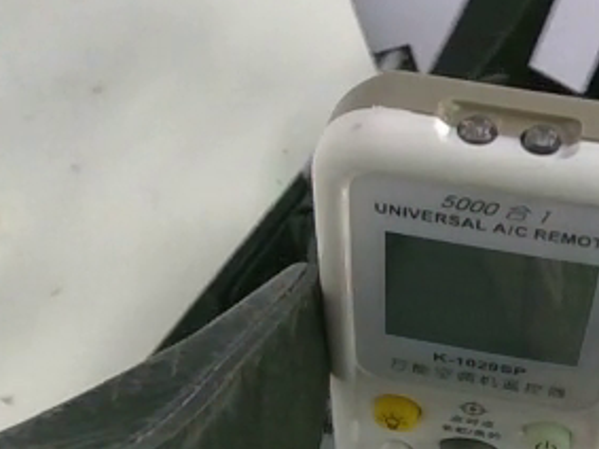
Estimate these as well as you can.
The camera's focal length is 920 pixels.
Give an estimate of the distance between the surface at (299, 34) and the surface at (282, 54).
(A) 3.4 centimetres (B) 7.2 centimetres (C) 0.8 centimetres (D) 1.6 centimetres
A

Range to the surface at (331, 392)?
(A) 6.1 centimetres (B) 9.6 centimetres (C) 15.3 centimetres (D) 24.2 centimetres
C

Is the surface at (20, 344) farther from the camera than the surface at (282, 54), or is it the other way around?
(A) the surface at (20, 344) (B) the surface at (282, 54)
B

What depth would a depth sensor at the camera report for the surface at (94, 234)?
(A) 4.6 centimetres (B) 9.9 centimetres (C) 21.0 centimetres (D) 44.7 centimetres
D

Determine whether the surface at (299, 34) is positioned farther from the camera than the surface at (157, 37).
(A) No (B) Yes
B

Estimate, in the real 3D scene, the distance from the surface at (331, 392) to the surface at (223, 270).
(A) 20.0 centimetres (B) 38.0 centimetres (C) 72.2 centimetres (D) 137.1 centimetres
B

